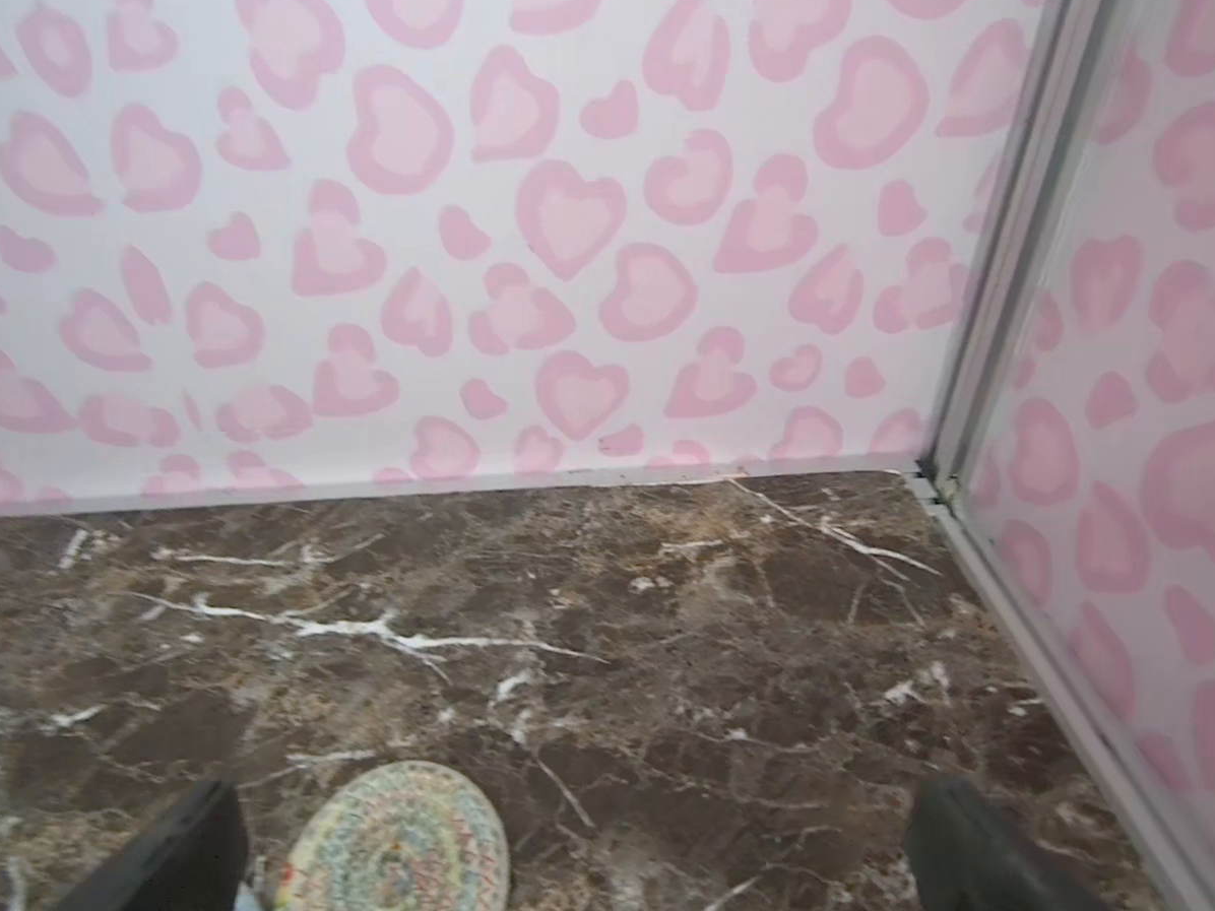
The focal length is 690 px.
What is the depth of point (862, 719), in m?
0.370
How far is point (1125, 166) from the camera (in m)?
0.396
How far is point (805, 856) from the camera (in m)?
0.317
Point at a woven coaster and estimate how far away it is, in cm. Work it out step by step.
Location: (399, 861)
Endpoints: (276, 897), (505, 897)
Span in pixels = 505 − 276 = 229 px
True span ≈ 10.3 cm
Distance = focal length × true span ÷ span in pixels = 690 × 10.3 ÷ 229 = 31.0 cm
